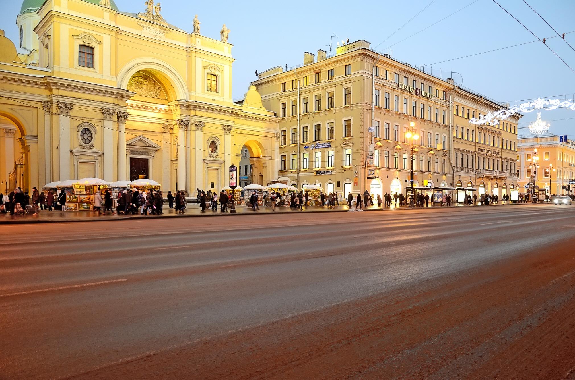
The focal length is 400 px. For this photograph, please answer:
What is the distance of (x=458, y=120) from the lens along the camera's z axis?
62.1 metres

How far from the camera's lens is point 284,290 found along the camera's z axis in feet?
19.4

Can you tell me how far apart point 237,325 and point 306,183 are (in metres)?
48.2

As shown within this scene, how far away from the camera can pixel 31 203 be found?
3133 cm

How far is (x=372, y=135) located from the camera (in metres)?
45.8

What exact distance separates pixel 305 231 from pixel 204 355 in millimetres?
11194

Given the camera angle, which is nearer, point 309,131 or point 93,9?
point 93,9

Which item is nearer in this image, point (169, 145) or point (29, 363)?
point (29, 363)

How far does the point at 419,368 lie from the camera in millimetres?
3521

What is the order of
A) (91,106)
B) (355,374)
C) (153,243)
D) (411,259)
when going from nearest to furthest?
(355,374) → (411,259) → (153,243) → (91,106)

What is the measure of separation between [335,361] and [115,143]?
38.6 meters

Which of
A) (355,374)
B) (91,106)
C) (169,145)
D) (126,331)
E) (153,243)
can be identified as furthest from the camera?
(169,145)

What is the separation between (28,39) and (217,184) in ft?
99.5

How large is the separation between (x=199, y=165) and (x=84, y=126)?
1161 cm

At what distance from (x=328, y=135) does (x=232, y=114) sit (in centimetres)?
1245

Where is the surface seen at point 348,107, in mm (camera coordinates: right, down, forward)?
(7216, -9812, 47781)

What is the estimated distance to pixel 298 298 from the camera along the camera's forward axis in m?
5.51

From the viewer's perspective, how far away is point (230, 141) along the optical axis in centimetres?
4606

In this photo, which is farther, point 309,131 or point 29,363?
point 309,131

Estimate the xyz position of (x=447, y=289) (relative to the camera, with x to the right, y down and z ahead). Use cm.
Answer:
(245, 152, 615)

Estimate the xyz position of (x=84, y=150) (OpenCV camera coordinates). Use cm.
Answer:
(-1809, -349, 3584)

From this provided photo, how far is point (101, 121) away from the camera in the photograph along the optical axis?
1462 inches

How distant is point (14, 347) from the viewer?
12.4 ft
